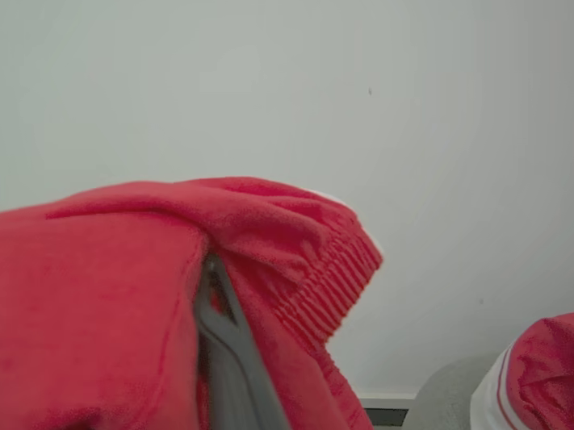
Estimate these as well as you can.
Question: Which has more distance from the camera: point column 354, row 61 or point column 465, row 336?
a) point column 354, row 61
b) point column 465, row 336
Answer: b)

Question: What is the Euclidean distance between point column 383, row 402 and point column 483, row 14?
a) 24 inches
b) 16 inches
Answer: a)

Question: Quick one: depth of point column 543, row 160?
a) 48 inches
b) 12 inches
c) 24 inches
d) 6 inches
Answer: c)

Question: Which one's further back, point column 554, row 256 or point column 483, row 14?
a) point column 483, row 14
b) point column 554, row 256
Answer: b)

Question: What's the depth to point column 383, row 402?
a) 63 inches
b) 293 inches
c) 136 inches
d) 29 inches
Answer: d)

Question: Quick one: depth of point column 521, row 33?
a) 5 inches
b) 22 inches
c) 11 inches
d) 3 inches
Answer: b)

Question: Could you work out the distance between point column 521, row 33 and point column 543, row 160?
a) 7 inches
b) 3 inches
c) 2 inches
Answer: a)

